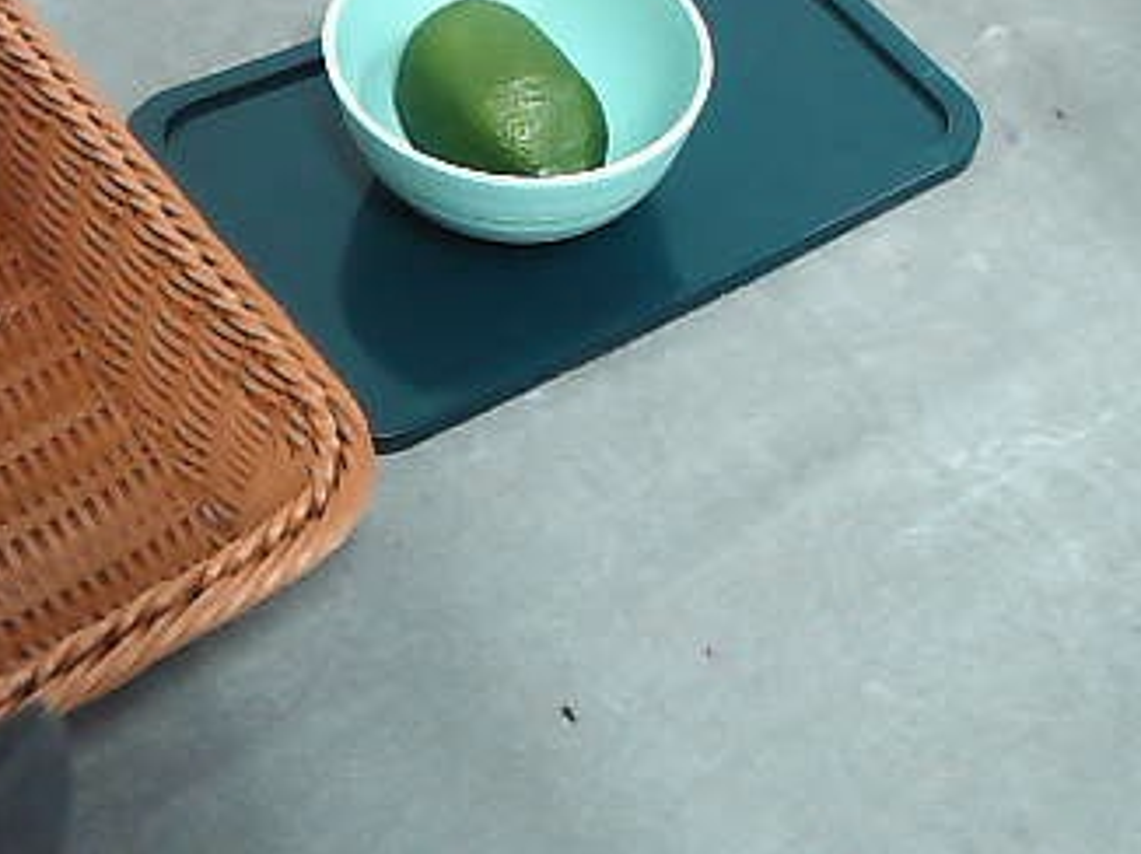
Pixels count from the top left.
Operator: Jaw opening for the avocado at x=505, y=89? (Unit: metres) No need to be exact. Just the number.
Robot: 0.07
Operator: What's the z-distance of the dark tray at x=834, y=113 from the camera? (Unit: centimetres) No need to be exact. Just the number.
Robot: 57
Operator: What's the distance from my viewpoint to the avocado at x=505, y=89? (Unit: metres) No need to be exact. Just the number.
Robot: 0.50
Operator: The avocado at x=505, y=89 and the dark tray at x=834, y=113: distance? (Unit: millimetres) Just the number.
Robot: 132
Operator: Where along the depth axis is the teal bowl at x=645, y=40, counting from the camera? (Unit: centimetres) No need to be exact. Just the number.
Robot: 52
